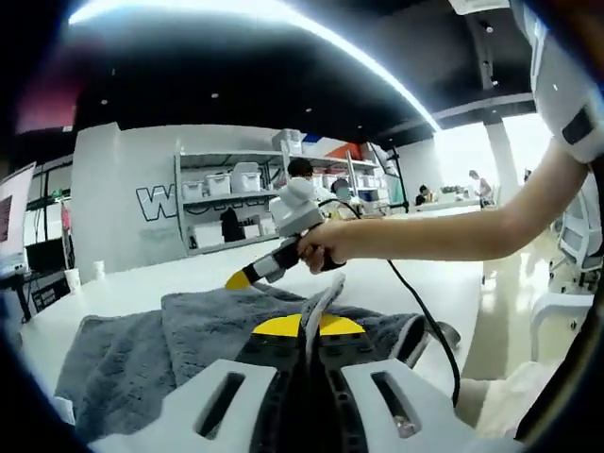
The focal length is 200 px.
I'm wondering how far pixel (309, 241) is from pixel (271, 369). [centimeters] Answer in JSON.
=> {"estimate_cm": 21.5}
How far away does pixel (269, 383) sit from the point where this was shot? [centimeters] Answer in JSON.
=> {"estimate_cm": 4.9}
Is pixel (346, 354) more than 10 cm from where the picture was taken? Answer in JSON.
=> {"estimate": false}
